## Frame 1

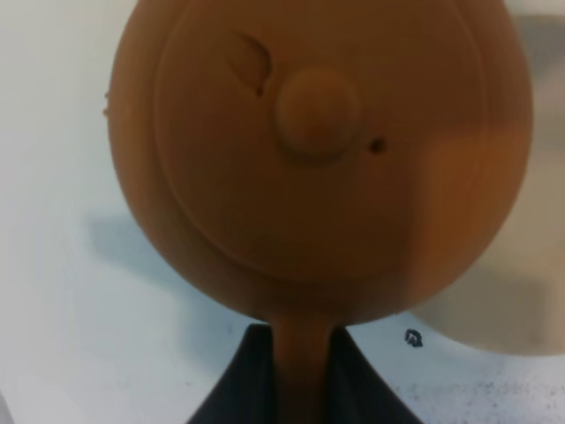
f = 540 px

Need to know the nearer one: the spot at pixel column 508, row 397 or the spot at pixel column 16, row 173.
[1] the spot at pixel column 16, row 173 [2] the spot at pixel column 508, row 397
2
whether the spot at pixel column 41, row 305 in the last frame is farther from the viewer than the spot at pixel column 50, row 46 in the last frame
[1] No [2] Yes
2
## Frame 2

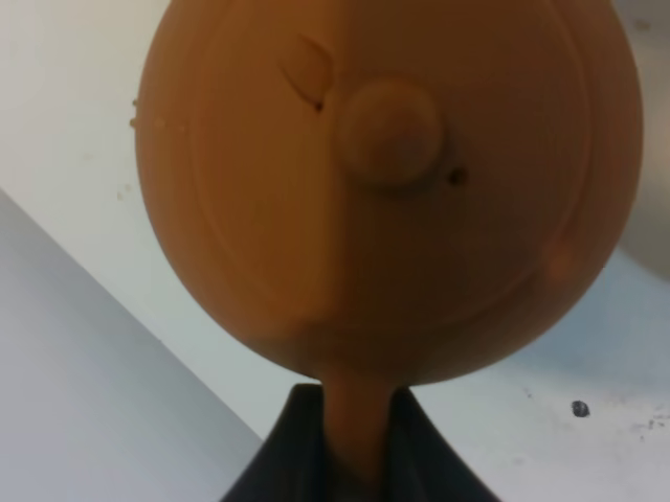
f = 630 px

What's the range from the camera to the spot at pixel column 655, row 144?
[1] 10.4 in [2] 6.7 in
2
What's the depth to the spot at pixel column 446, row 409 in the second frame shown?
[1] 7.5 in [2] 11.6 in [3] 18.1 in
2
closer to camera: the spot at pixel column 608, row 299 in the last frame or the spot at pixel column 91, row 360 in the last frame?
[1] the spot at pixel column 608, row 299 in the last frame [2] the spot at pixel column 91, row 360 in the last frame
1
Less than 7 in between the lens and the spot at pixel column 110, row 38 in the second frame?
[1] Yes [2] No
2
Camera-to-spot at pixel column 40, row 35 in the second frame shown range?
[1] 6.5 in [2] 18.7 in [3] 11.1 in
3
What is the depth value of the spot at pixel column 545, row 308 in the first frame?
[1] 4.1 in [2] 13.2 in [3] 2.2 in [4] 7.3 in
4
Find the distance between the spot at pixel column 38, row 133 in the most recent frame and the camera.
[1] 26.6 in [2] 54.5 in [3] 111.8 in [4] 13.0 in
4
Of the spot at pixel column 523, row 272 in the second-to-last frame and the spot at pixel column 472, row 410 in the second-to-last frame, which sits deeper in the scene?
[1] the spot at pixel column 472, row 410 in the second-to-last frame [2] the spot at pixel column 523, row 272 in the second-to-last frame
1
